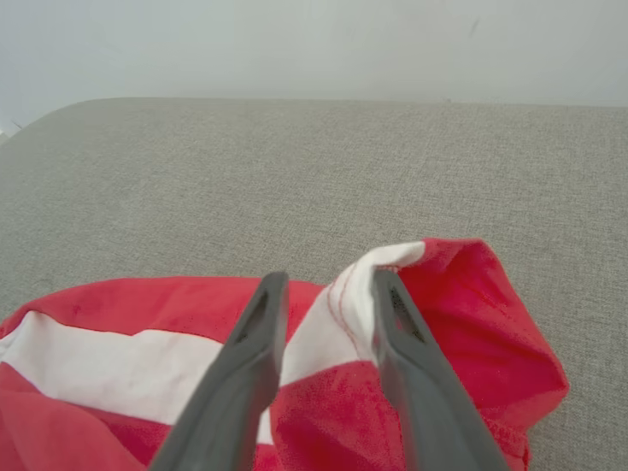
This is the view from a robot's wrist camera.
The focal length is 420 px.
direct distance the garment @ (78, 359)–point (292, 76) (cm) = 48.9
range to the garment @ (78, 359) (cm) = 22.1
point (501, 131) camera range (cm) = 30.7
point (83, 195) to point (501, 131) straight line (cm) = 35.1
